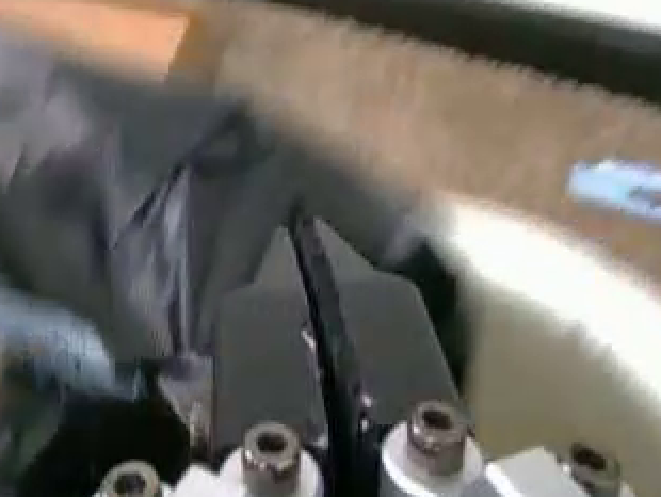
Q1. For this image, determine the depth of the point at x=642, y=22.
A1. About 0.484 m

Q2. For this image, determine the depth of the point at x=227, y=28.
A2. About 0.659 m

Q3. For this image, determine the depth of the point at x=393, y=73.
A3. About 0.588 m

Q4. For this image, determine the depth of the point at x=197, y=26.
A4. About 0.610 m

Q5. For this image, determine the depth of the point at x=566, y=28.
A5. About 0.516 m

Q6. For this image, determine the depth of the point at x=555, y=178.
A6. About 0.522 m

